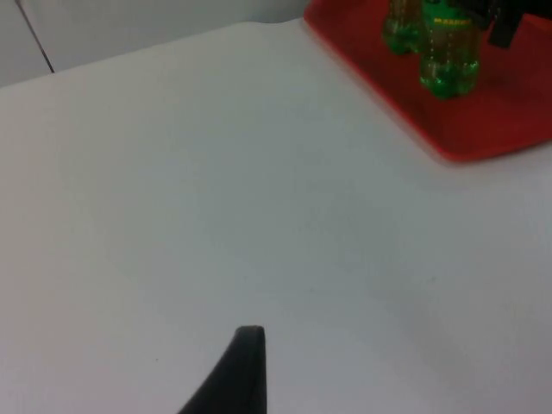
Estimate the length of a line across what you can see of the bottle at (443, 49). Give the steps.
Physical span ≈ 6.1 cm
Edges: (421, 49), (479, 49)
Span in the image = 479 - 421 = 58 px
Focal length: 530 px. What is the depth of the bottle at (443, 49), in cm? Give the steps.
Distance from the camera = focal length × physical span / span in the image = 530 × 6.1 / 58 = 55.7 cm
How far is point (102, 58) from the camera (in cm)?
71.2
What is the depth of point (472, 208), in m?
0.494
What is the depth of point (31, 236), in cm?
52.1
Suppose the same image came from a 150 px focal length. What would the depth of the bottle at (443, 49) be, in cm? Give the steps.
Distance from the camera = focal length × physical span / span in the image = 150 × 6.1 / 58 = 15.8 cm
